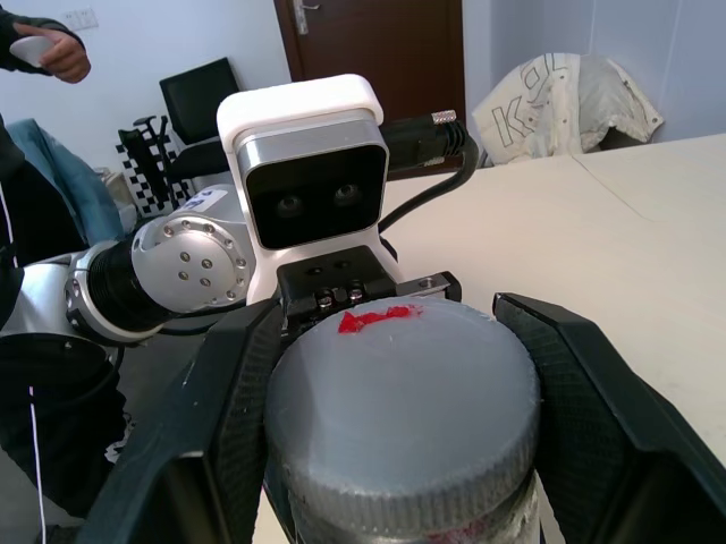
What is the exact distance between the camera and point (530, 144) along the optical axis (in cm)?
130.5

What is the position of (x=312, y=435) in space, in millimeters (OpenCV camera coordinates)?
(-7, 26, 70)

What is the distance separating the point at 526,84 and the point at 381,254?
52.01 inches

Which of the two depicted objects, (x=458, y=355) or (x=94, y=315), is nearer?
(x=458, y=355)

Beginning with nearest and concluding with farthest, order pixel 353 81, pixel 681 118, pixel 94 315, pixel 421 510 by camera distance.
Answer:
pixel 421 510
pixel 353 81
pixel 94 315
pixel 681 118

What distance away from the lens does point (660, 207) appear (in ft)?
1.684

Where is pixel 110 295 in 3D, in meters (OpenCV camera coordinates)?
(-0.146, 0.017, 0.260)

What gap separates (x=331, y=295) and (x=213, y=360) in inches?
3.01

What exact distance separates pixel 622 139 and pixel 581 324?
1274mm

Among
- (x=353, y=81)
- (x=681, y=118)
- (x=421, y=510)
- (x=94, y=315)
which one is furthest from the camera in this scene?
(x=681, y=118)

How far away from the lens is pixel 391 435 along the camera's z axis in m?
0.068

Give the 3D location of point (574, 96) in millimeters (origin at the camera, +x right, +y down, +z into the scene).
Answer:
(537, -427, 1124)

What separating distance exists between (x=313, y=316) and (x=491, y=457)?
0.083m

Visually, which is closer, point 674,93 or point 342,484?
point 342,484

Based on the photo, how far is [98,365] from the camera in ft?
0.957

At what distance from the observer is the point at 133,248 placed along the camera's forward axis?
252 millimetres

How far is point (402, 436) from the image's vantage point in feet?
0.223

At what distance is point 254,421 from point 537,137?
135.9cm

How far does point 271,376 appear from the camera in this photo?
82 mm

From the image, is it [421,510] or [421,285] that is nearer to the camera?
[421,510]

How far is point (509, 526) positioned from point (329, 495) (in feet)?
0.104

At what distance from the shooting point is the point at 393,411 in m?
0.072

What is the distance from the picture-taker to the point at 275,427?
0.238ft
